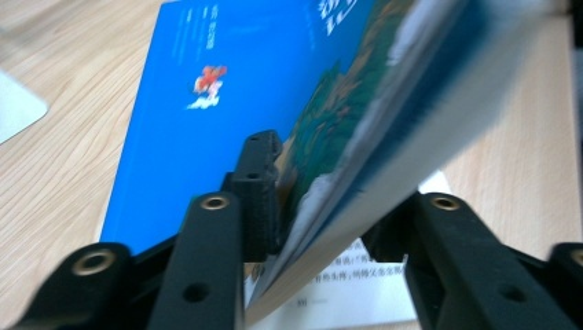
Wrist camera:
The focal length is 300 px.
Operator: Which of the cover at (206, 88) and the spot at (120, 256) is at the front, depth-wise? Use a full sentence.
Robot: Of the cover at (206, 88) and the spot at (120, 256), the camera is closer to the spot at (120, 256).
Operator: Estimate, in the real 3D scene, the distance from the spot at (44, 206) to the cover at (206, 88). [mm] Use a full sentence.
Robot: As the crow flies, the spot at (44, 206) to the cover at (206, 88) is 117 mm.
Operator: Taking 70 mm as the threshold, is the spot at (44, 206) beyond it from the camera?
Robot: Yep
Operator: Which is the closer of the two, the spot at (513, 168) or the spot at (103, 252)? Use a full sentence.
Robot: Of the spot at (513, 168) and the spot at (103, 252), the one in front from the camera's view is the spot at (103, 252).
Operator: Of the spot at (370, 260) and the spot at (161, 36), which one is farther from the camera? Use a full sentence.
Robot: Of the spot at (161, 36) and the spot at (370, 260), the more remote from the camera is the spot at (161, 36).
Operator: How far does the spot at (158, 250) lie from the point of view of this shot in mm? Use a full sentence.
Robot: In camera coordinates, the spot at (158, 250) has a depth of 69 mm.
